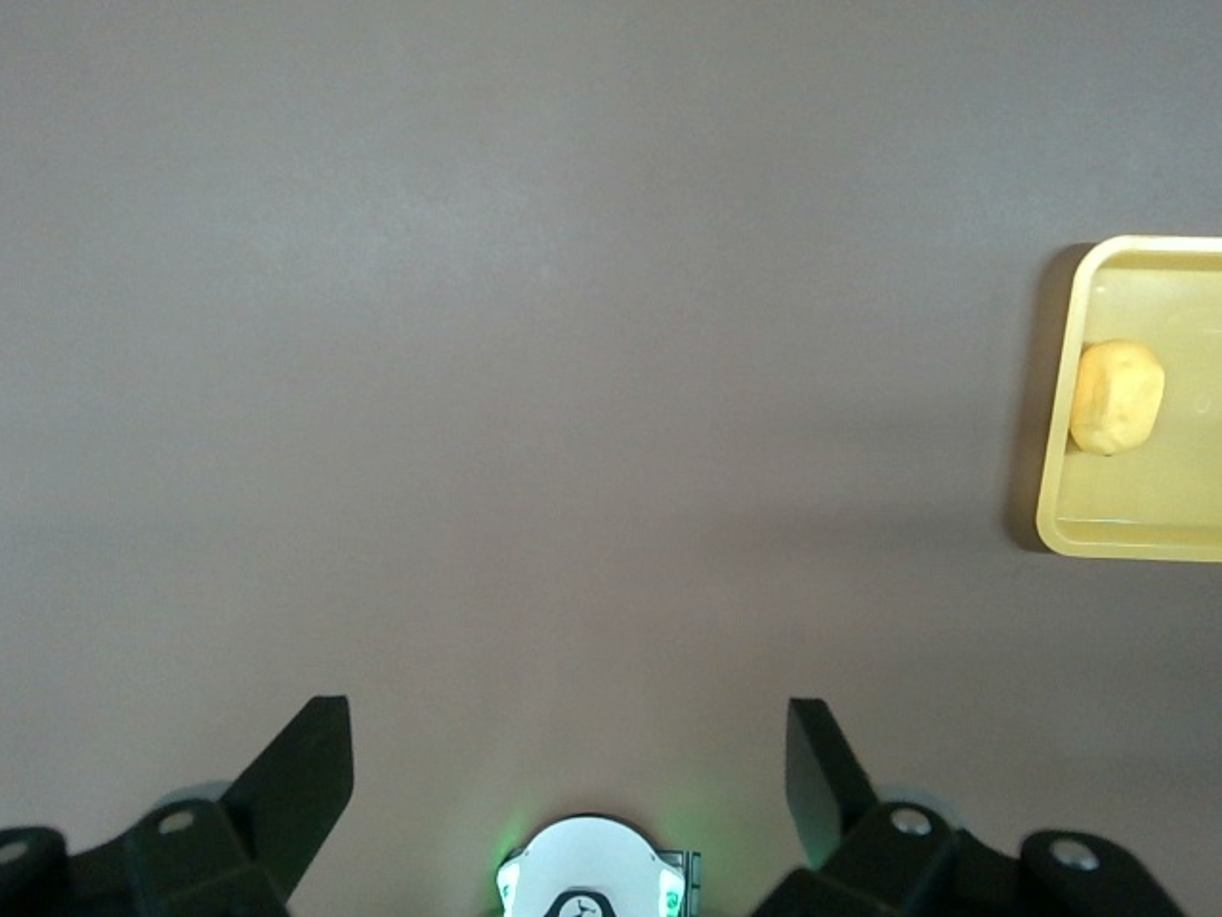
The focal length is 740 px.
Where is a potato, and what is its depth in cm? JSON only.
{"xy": [1116, 396], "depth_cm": 56.5}
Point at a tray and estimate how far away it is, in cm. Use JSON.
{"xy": [1146, 528], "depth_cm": 61.8}
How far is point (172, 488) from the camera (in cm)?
66.8
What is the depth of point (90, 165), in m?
0.61
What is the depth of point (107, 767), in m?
0.73
